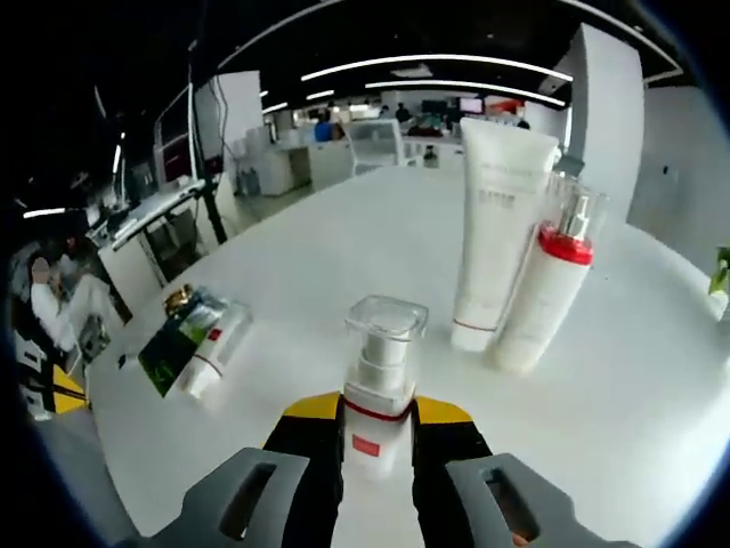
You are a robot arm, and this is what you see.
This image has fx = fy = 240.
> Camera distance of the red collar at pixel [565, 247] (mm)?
The red collar at pixel [565, 247] sits about 112 mm away.
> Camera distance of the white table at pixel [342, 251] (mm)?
The white table at pixel [342, 251] sits about 359 mm away.
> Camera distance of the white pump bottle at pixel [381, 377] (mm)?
The white pump bottle at pixel [381, 377] sits about 84 mm away.
